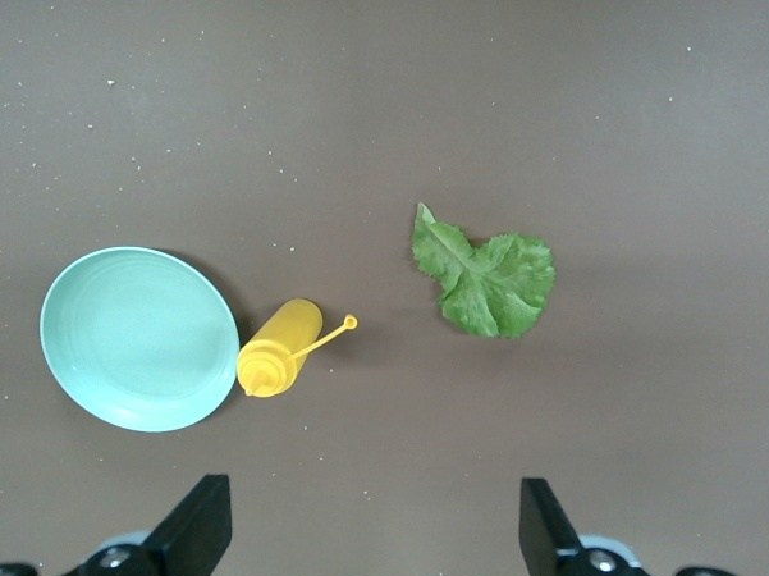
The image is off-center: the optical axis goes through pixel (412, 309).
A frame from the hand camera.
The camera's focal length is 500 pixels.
Operator: Tell me the x, y, z offset in meters from the gripper's fingertips to the leaf, along camera axes x right, y down, z forward.
Robot: 0.100, -0.088, 0.346
Operator: Estimate the camera-relative 3D coordinates of the yellow squeeze bottle. Units: meters. Axes: x right, y down, z forward.
Robot: -0.107, 0.038, 0.377
